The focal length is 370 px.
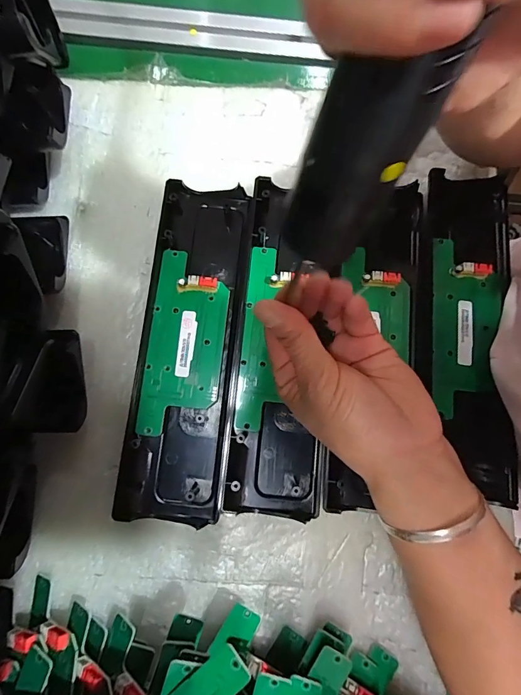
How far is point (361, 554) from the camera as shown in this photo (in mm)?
256

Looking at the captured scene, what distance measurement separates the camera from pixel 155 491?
25.7 cm

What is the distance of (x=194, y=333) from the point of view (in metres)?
0.27

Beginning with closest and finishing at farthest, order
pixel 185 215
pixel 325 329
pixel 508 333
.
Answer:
pixel 325 329, pixel 508 333, pixel 185 215

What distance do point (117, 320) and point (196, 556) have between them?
181 millimetres

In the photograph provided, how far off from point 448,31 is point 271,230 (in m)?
0.22

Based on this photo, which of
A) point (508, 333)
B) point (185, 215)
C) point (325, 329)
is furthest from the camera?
point (185, 215)

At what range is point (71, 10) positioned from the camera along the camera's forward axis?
0.34 meters

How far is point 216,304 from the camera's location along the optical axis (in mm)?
279

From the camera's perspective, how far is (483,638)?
0.613 ft

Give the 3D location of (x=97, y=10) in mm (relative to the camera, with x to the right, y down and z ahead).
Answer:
(-153, -317, 346)

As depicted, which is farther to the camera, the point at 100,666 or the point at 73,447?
the point at 73,447

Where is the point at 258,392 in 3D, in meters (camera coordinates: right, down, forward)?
(-0.001, 0.032, 0.264)

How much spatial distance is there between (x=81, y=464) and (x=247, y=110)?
0.32 meters

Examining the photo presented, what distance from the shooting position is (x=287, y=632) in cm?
24.6

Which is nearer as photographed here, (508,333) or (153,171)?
(508,333)

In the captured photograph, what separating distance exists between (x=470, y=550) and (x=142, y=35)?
0.47 metres

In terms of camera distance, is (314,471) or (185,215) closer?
(314,471)

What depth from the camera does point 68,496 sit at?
25.9cm

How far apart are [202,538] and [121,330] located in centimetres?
16.3

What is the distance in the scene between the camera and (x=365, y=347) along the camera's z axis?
0.716 feet

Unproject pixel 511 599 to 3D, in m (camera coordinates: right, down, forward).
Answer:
(0.130, 0.130, 0.190)

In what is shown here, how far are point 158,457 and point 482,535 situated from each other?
204mm
